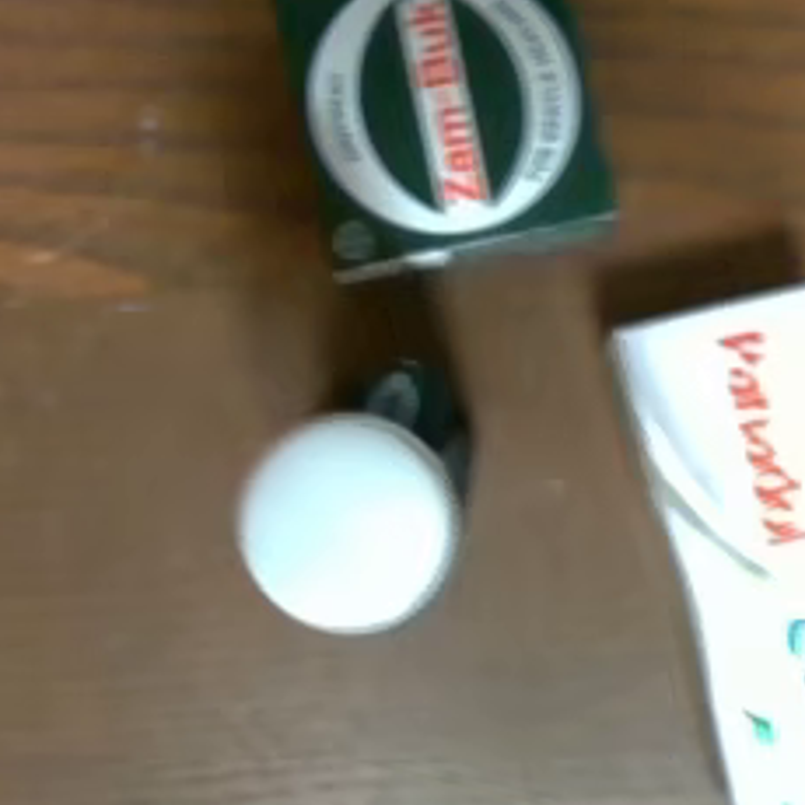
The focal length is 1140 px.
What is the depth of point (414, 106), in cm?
23.7
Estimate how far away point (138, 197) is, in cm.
25.9
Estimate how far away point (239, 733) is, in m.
0.27
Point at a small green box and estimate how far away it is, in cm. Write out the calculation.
Position in the image: (435, 57)
Edge pixels: (310, 136), (583, 77)
Apparent span = √((583 - 310)² + (136 - 77)²) = 279 px
Actual span ≈ 5.9 cm
Distance = focal length · actual span / apparent span = 1140 · 5.9 / 279 = 24.1 cm
